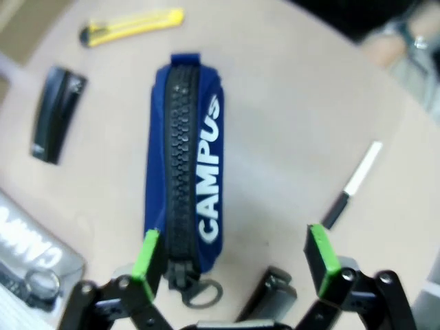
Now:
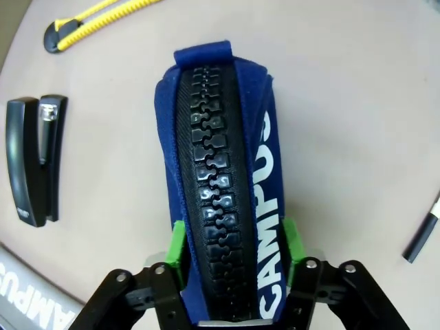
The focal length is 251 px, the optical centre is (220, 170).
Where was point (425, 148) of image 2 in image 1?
[336, 143]
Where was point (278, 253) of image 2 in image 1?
[216, 195]
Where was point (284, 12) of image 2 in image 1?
[241, 47]
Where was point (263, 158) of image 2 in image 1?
[211, 128]
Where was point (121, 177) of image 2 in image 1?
[117, 136]
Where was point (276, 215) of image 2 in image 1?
[217, 168]
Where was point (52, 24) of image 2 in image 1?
[88, 27]
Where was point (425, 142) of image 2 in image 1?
[337, 138]
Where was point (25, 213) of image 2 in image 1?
[41, 149]
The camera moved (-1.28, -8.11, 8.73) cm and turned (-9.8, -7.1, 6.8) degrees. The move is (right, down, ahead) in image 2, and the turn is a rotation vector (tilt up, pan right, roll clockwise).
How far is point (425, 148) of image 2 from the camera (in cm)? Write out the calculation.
Same point in image 1: (336, 143)
Lens distortion: too large to triangulate
Depth by eye: about 17.2 cm
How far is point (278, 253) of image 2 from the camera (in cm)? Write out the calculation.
Same point in image 1: (216, 195)
Lens distortion: small
Without the rotation = (216, 195) rotated by (9.8, 7.1, -6.8) degrees = (248, 150)
Parallax in y = 150 - 253 = -103 px
Pixels from centre = 150 - 170 = -20 px
Depth = (focal length * move down - pixels from centre * move ahead) / parallax = (251 * (-8.11) - (-20) * 8.73) / (-103) = (-2035.61 - (-174.6)) / (-103) = -1861.01 / (-103) = 18.1 cm
